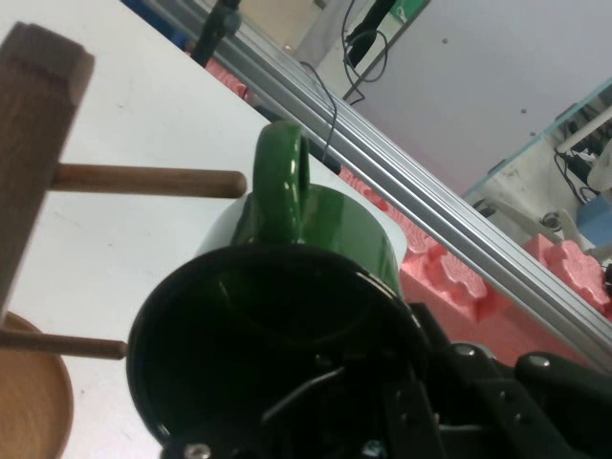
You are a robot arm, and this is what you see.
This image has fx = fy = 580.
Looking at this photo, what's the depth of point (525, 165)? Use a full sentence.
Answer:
The camera is separated from point (525, 165) by 262.6 cm.
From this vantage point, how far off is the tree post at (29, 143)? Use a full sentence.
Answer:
In camera coordinates, the tree post at (29, 143) has a depth of 16.2 cm.
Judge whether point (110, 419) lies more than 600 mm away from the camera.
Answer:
no
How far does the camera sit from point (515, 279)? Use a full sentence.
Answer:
The distance between the lens and point (515, 279) is 102.3 cm.
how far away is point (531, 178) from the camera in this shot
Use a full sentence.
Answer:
Measured from the camera, point (531, 178) is 258.6 cm away.
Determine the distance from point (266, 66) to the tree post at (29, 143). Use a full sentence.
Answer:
The distance from point (266, 66) to the tree post at (29, 143) is 79.8 cm.
